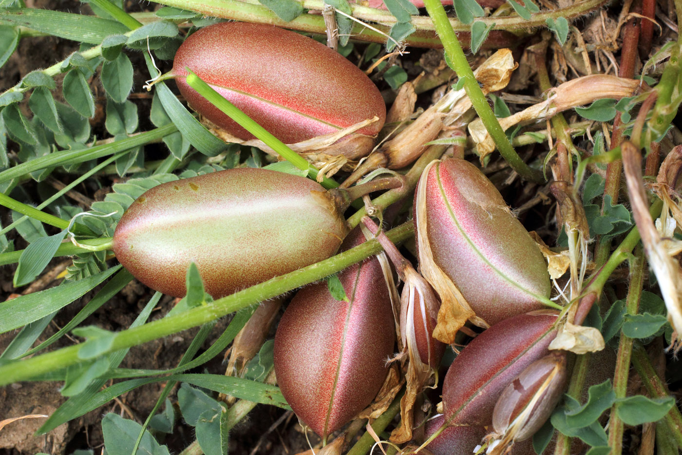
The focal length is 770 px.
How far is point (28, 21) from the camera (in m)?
0.10
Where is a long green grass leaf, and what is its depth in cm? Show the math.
Position in the image: (96, 384)
Edges: (42, 433), (160, 292)
Span in pixels = √((160 - 42)² + (433 - 292)²) = 184 px
Real span ≈ 2.0 cm
Distance = focal length × real span / span in pixels = 770 × 2.0 / 184 = 8.4 cm
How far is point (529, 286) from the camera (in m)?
0.08
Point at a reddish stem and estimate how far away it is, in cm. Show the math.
Position in the image: (617, 132)
Edges: (598, 265), (634, 19)
Span in pixels = √((634 - 598)² + (265 - 19)²) = 249 px
Real span ≈ 2.9 cm
Distance = focal length × real span / span in pixels = 770 × 2.9 / 249 = 9.0 cm
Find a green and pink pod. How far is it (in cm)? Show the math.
Position in the image: (227, 229)
Edges: (114, 244), (342, 215)
Span in pixels = √((342 - 114)² + (244 - 215)²) = 230 px
Real span ≈ 2.5 cm
Distance = focal length × real span / span in pixels = 770 × 2.5 / 230 = 8.4 cm
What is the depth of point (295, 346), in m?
0.09
